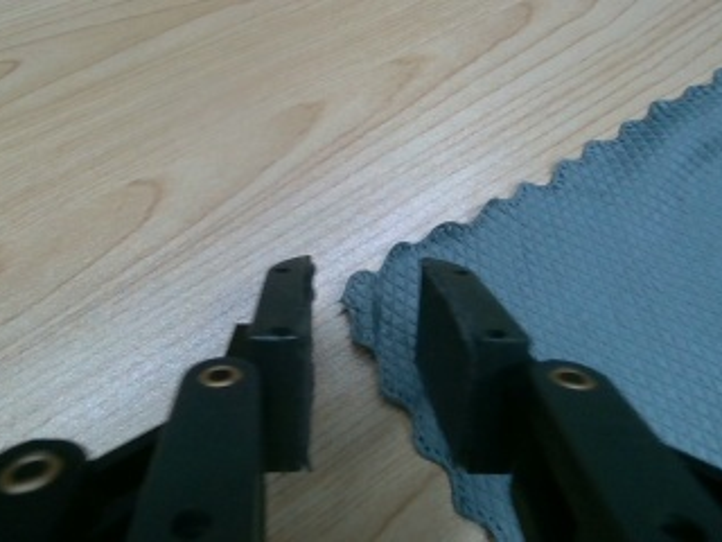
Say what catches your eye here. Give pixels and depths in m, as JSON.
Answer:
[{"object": "cloth", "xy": [628, 272], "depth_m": 0.127}]

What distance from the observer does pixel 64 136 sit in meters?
0.128

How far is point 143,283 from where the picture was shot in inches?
4.43

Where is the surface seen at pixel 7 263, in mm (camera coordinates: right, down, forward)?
(-86, -2, 111)

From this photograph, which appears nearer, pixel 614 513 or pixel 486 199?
pixel 614 513

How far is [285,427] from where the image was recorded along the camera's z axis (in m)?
0.074

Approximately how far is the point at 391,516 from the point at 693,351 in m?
0.080

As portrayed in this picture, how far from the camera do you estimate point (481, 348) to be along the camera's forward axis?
7.2 centimetres

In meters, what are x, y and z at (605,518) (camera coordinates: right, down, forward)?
(0.024, 0.024, 0.050)

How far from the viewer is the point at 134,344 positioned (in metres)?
0.106

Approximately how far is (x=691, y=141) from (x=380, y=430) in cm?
12.2

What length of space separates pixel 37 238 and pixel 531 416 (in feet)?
0.382

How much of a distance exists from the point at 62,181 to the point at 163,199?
0.028m

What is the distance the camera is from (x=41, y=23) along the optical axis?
0.477 ft

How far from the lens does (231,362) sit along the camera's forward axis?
2.76 inches

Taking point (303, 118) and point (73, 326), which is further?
point (303, 118)

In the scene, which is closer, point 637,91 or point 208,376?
point 208,376

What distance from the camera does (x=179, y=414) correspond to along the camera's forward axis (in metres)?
0.060
